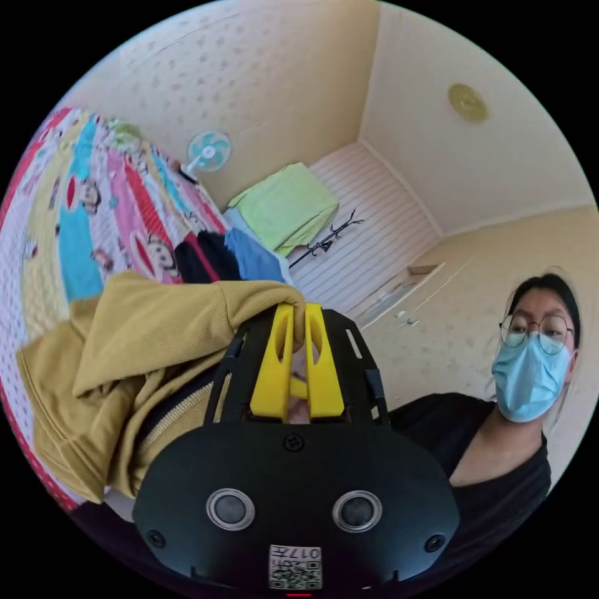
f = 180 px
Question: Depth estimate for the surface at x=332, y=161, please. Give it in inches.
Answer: 86.5

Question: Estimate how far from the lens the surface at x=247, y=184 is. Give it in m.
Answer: 1.849

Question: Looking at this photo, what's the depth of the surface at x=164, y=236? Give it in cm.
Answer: 49.7

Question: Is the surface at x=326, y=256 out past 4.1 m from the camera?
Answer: Nope.

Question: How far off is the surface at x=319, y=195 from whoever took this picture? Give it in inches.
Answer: 79.8

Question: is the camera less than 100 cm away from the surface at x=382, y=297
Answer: Nope.

